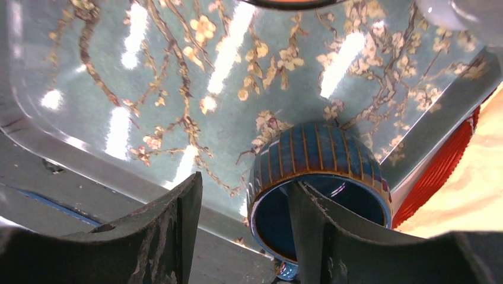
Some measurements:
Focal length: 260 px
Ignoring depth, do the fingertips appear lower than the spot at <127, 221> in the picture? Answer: No.
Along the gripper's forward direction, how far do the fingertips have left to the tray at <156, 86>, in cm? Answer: 7.0 cm.
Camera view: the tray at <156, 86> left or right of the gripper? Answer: Left.
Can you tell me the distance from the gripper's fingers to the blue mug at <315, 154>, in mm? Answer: 43 mm.
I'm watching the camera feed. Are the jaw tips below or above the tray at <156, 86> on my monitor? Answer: Below.
